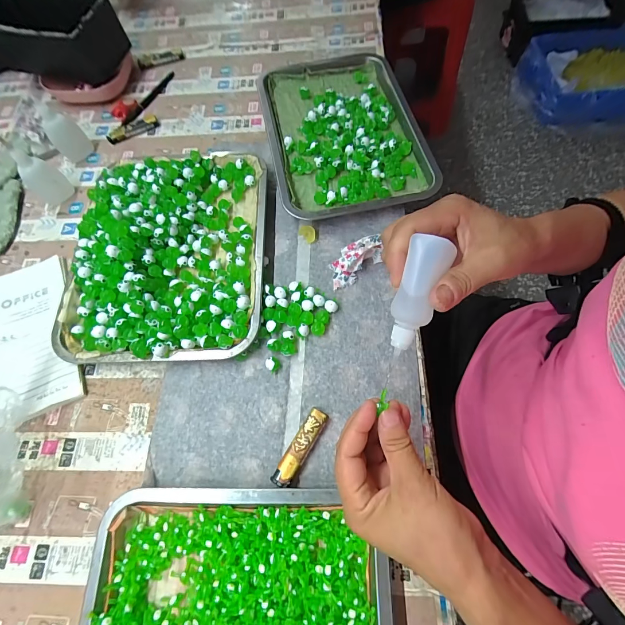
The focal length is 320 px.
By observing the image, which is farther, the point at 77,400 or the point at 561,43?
the point at 561,43

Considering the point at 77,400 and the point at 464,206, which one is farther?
the point at 77,400

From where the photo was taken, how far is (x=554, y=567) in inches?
12.36

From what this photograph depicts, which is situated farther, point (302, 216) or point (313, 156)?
point (313, 156)

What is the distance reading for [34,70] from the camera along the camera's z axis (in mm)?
503

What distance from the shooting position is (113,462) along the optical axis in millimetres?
337

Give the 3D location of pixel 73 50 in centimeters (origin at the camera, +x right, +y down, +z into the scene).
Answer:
(-34.5, -37.9, 46.7)

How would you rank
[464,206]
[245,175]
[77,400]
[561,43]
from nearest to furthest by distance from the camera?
[464,206] < [77,400] < [245,175] < [561,43]

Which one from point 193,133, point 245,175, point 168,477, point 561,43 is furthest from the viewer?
point 561,43

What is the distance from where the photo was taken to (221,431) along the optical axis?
0.342m

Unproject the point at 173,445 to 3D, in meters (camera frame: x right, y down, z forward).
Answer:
(-0.145, 0.139, 0.338)

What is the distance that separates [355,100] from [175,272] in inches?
13.81

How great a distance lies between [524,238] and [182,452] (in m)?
0.363

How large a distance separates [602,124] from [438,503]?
61.01 inches

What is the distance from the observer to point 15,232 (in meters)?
0.448

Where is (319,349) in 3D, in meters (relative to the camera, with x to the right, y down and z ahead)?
(0.008, 0.042, 0.369)

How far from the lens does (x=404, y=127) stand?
46.0 cm

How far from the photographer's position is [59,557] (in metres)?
0.307

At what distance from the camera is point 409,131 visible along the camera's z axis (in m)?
0.452

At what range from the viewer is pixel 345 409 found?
342mm

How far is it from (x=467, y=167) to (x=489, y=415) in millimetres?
1087

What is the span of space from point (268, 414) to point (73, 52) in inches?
23.06

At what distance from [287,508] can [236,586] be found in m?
0.071
